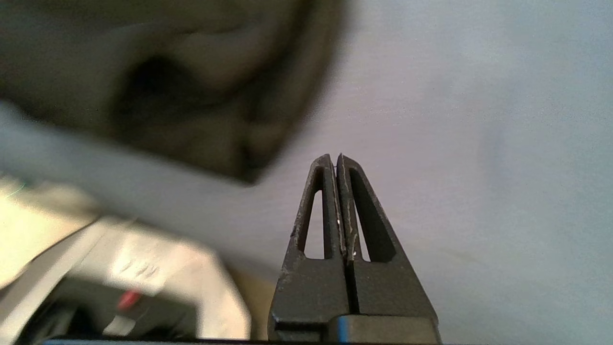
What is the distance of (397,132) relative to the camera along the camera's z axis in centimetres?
30.0

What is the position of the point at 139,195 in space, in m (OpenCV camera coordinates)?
(-0.163, 0.021, 0.298)

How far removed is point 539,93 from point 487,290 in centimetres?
20.7

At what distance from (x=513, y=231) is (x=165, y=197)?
0.325 meters

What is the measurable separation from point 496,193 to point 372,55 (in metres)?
0.184

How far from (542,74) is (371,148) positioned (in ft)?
0.673

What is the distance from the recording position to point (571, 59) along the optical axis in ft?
1.069

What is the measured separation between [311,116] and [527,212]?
0.721 ft

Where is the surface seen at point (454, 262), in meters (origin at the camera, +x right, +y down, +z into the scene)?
(0.132, 0.080, 0.275)

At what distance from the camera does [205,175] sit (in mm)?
297

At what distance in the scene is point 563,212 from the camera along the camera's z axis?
279 mm

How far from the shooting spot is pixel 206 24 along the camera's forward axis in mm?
281

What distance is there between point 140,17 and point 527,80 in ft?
1.266

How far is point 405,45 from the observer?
1.083ft

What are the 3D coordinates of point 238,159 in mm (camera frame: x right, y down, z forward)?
(-61, -12, 274)

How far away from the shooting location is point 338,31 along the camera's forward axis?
1.087 ft

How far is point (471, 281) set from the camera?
0.271 m

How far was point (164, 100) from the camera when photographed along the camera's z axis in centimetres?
27.2
